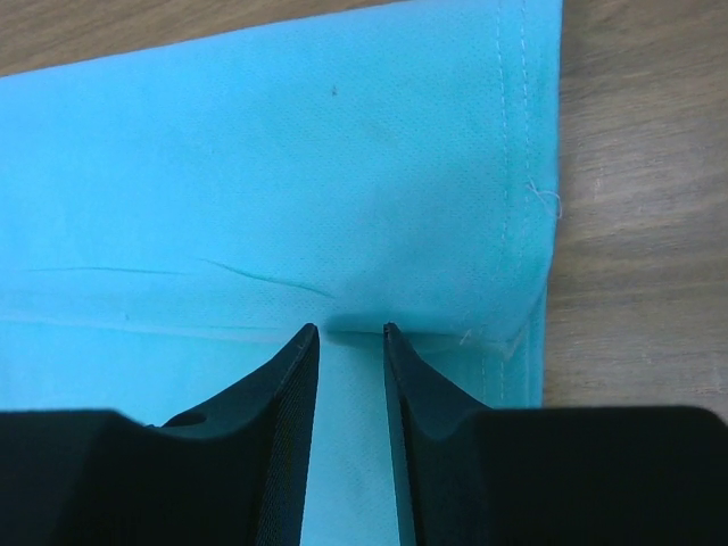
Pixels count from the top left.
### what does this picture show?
a robot gripper's two black fingers are over a piece of bright blue fabric with a fold in it, lying on a brown wood-grain surface.

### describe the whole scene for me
a bright blue cloth with stitching along its right edge covers most of the view, with a fold running across it and a loose thread near the stitched edge. brown wood-grain surface shows along the top and right. two black gripper fingers come in from the bottom, with a gap between their tips.

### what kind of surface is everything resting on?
a brown wood-grain surface

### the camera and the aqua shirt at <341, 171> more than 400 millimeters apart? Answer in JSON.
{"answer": false}

